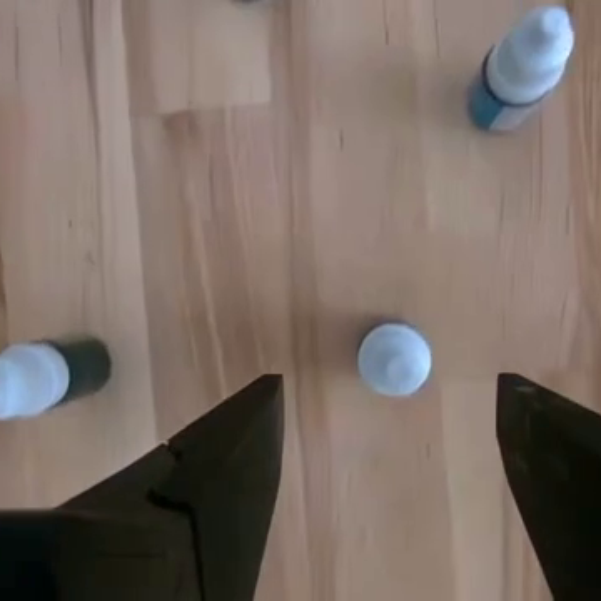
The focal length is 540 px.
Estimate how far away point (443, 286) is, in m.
0.161
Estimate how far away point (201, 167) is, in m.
0.163
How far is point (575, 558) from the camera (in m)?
0.076
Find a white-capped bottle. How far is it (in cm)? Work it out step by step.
Pixel: (523, 67)
Edges: (496, 46), (548, 93)
Size in pixels = sqrt((548 - 496)^2 + (93 - 46)^2) = 70 px
Actual size ≈ 1.7 cm
Distance from the camera = focal length * actual size / size in pixels = 540 * 1.7 / 70 = 13.1 cm
